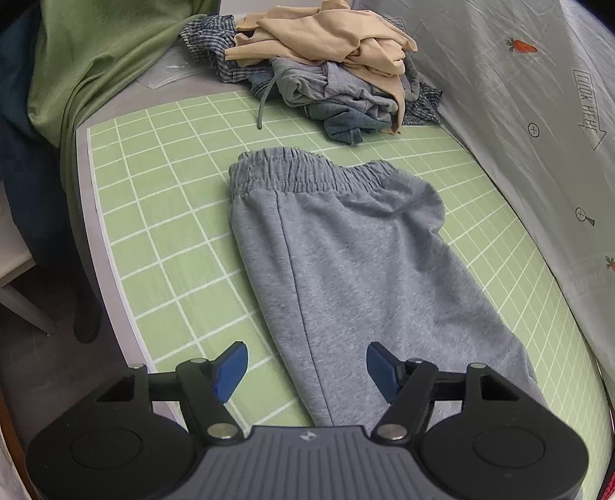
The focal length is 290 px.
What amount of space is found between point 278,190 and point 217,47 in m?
0.32

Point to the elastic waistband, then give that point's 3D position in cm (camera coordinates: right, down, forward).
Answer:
(304, 173), at (-0.1, -11.2, 28.1)

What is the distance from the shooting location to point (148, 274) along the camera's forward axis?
22.0cm

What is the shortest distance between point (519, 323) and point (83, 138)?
0.66 m

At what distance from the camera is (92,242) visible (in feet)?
0.70

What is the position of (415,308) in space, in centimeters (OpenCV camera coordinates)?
(11.0, 2.6, 27.1)

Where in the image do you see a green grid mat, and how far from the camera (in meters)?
(154, 231), 0.238 meters

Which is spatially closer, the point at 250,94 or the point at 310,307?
the point at 310,307

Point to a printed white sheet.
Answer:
(538, 115)

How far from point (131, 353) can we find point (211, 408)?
0.16 meters

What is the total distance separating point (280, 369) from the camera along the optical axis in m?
0.22

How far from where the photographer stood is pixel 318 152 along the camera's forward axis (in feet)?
1.15

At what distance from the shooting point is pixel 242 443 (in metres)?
0.06

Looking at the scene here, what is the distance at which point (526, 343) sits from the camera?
1.057 feet

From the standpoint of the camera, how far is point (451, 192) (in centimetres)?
41.3

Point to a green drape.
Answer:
(96, 58)

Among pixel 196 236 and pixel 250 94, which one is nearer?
pixel 196 236

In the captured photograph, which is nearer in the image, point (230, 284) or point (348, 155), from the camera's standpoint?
point (230, 284)

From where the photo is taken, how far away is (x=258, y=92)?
1.190 feet

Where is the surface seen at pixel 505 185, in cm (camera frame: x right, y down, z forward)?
(43.4, -21.0, 48.5)

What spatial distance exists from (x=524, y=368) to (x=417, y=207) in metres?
0.23
